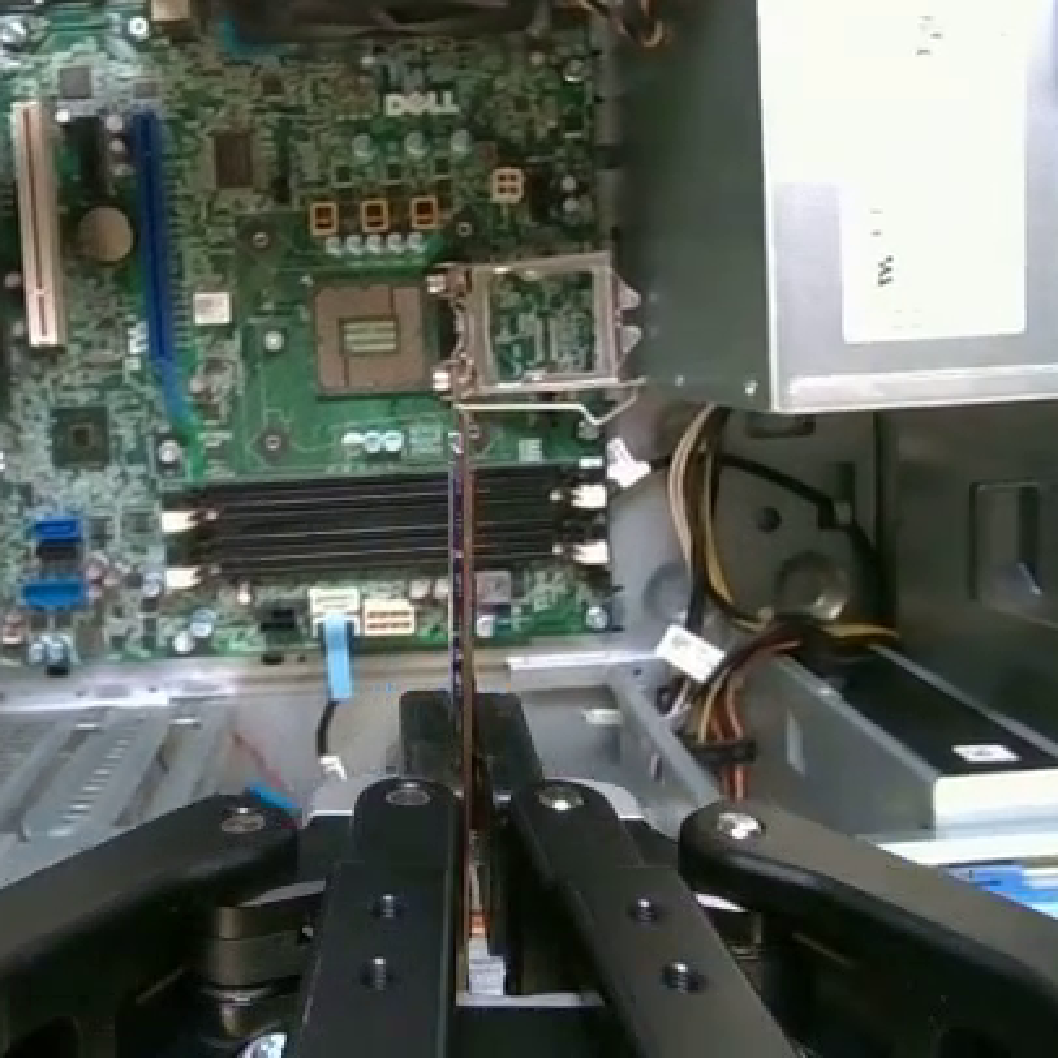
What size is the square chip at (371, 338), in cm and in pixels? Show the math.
True size ≈ 4.0 cm
Edges: (317, 341), (426, 336)
Apparent size = √((426 − 317)² + (341 − 336)²) = 109 px
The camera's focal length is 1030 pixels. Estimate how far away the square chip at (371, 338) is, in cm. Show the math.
Distance = focal length × true size ÷ apparent size = 1030 × 4.0 ÷ 109 = 37.8 cm
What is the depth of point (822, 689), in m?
0.323
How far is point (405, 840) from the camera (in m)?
0.106
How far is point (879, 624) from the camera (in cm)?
40.0
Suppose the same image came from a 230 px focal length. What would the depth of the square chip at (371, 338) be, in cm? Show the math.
Distance = focal length × true size ÷ apparent size = 230 × 4.0 ÷ 109 = 8.4 cm
